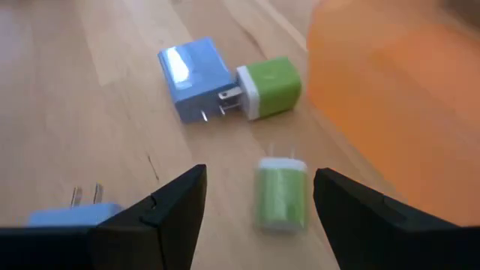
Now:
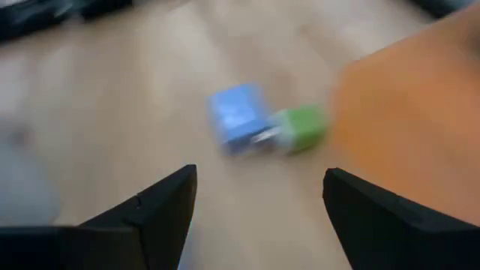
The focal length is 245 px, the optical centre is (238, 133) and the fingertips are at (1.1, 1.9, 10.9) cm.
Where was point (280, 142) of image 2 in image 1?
[244, 105]
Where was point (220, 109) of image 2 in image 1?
[169, 64]
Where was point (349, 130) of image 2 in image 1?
[326, 92]
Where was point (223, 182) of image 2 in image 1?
[174, 153]
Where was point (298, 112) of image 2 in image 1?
[265, 66]
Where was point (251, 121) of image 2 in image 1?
[206, 78]
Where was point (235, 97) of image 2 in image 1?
[188, 51]
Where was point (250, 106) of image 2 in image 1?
[204, 62]
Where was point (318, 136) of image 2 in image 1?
[292, 97]
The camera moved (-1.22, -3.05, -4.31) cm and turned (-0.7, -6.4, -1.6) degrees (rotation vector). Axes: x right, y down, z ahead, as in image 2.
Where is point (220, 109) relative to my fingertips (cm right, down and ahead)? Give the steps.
Match in image 1: (169, 64)
Lens distortion: small
Corrected for the turn = (169, 64) rotated by (0.7, 6.4, 1.6) degrees = (199, 61)
Parallax in y = 61 - 109 = -48 px
Pixels from centre = 61 - 133 = -72 px
Depth = (focal length * move down - pixels from centre * move ahead) / parallax = (245 * (-3.05) - (-72) * (-4.31)) / (-48) = (-747.25 - 310.32) / (-48) = -1057.57 / (-48) = 22.0 cm
Right of the camera = (x - centre x) * depth / focal length = (220 - 238) * 22.0 / 245 = -1.6 cm
Down from the camera = (y - centre y) * depth / focal length = (109 - 133) * 22.0 / 245 = -2.2 cm
From the fingertips = (right, down, depth) - fingertips = (-1.6, -2.2, 22.0) - (1.1, 1.9, 10.9) = (-2.7, -4.1, 11.1) cm
Between the fingers? no
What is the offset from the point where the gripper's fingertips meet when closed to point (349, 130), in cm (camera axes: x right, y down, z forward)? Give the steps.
Match in image 1: (326, 92)
Lens distortion: small
Corrected for the turn = (326, 92) rotated by (0.7, 6.4, 1.6) degrees = (360, 90)
Parallax in y = 90 - 130 = -40 px
Pixels from centre = 90 - 133 = -43 px
Depth = (focal length * move down - pixels from centre * move ahead) / parallax = (245 * (-3.05) - (-43) * (-4.31)) / (-40) = (-747.25 - 185.33) / (-40) = -932.58 / (-40) = 23.3 cm
Right of the camera = (x - centre x) * depth / focal length = (349 - 238) * 23.3 / 245 = 10.6 cm
Down from the camera = (y - centre y) * depth / focal length = (130 - 133) * 23.3 / 245 = -0.3 cm
From the fingertips = (right, down, depth) - fingertips = (10.6, -0.3, 23.3) - (1.1, 1.9, 10.9) = (9.5, -2.2, 12.4) cm
Between the fingers? no
